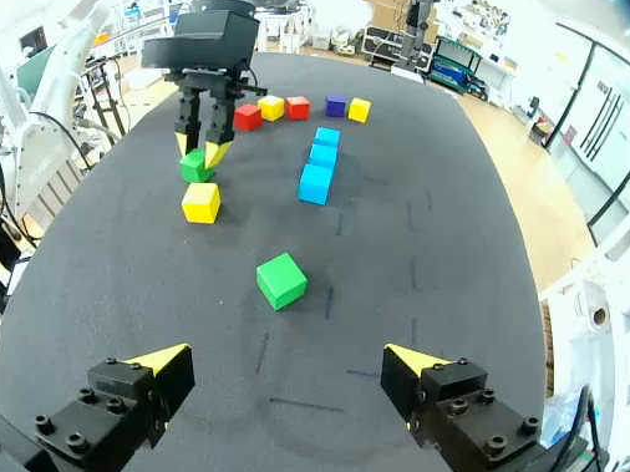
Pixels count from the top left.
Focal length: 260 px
Trading the positions of the purple cube at (336, 102) and the yellow cube at (202, 199), which of them, the purple cube at (336, 102) or the yellow cube at (202, 199), moves to the right? Answer in JSON. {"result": "the yellow cube"}
If you average the pixel positions of the yellow cube at (202, 199) and the blue cube at (315, 181), is the result to the right or left of the blue cube at (315, 181)? Answer in JSON. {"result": "left"}
